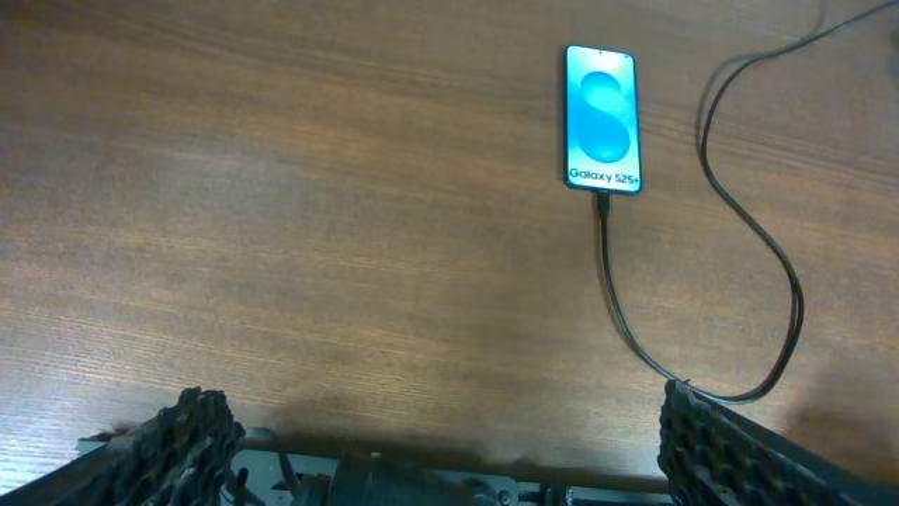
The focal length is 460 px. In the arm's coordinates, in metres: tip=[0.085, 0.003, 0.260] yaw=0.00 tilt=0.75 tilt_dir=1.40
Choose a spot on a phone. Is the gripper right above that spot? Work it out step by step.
Phone: pixel (604, 169)
Where the gripper would land: (392, 392)
Gap right in the picture: about 0.190 m
Gap up in the picture: about 0.204 m
Picture right, in the arm's axes = (cos(yaw), sin(yaw)) = (cos(0.00), sin(0.00)) = (1.000, 0.000)
Picture up, in the arm's axes = (-sin(yaw), cos(yaw)) = (0.000, 1.000)
Move = gap right * picture right + gap up * picture up = 0.190 * (1.000, 0.000) + 0.204 * (0.000, 1.000) = (0.190, 0.204) m
Target = tip + move = (0.085, 0.003) + (0.190, 0.204) = (0.275, 0.207) m
Distance to move = sqrt(0.190^2 + 0.204^2) = 0.279 m
Lined up (within 0.02 m)? 0.279 >= 0.02, so no
